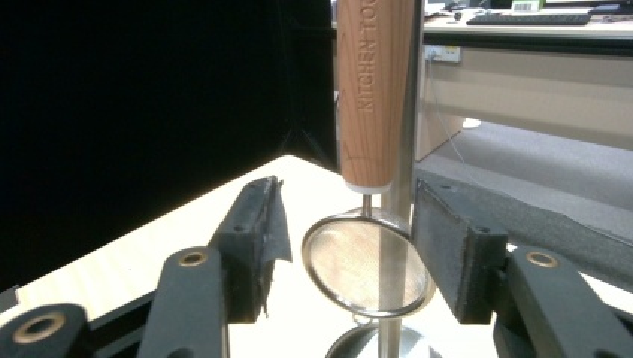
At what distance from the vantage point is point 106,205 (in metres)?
0.948

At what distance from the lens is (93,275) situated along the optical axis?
481 mm

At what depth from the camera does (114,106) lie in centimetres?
88.8

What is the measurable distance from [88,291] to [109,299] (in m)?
0.041

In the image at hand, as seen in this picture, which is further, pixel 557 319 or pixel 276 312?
pixel 276 312

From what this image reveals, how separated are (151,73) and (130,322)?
40.45 inches

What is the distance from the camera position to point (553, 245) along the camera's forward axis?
4.269ft

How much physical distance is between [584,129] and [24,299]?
1.725 m

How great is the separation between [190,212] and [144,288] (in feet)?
0.556

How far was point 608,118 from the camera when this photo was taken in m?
1.212

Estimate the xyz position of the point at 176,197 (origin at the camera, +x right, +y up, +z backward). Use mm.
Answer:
(-474, -65, -1105)

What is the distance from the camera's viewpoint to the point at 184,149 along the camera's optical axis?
107.2 cm

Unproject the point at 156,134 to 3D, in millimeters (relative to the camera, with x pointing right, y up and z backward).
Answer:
(-490, 134, -991)

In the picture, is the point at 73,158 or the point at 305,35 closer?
the point at 73,158

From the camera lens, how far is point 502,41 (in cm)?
100.9

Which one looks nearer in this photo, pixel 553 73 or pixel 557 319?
pixel 557 319

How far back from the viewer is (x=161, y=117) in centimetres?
98.7
